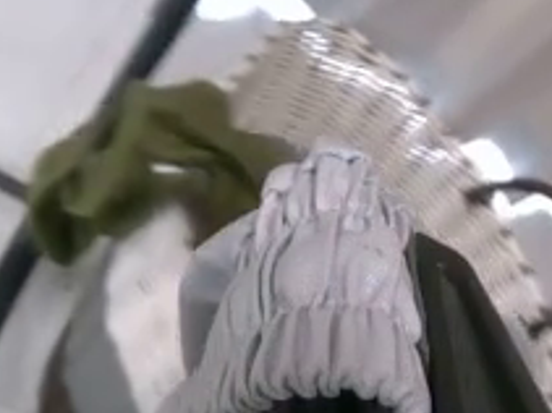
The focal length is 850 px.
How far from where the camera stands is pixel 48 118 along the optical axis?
3.667 feet

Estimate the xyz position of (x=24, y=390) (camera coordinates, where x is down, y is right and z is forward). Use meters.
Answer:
(0.204, -0.275, 0.933)

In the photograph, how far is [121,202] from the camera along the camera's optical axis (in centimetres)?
60.1

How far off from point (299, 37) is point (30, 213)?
0.29 meters

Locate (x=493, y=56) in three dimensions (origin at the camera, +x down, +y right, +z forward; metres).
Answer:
(-0.235, 0.345, 1.338)

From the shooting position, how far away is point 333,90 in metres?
0.84

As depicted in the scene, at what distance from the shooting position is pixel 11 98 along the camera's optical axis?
1108 mm

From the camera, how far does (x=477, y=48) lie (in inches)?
53.10

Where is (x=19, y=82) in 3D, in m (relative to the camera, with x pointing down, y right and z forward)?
(-0.158, -0.327, 1.123)

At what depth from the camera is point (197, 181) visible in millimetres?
584

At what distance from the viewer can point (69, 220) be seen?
2.158 feet

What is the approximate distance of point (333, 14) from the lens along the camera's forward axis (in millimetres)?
1385

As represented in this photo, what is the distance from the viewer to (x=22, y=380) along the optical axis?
0.94 m
